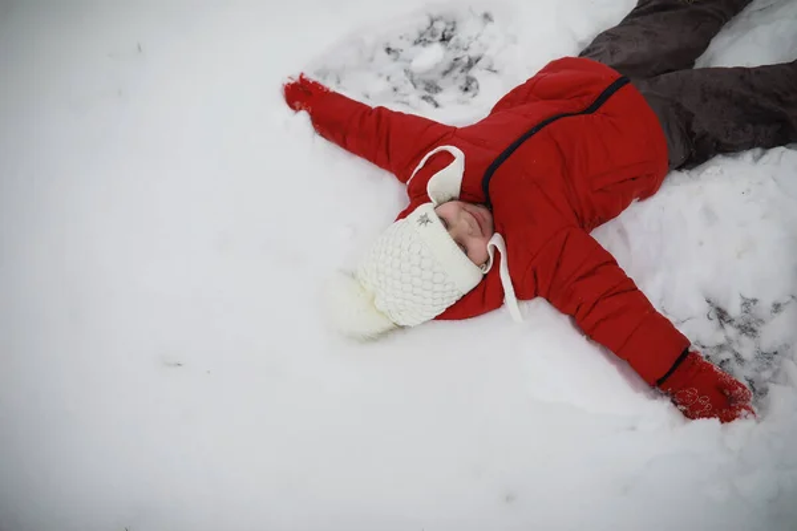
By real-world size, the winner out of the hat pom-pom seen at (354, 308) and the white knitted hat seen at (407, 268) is the white knitted hat.
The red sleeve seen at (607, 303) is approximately 121 mm in width.
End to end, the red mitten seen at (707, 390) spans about 156 mm.
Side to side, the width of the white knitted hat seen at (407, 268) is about 169 mm.
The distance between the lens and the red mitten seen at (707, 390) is 1014 mm.
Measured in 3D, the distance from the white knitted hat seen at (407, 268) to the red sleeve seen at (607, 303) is 356 mm.
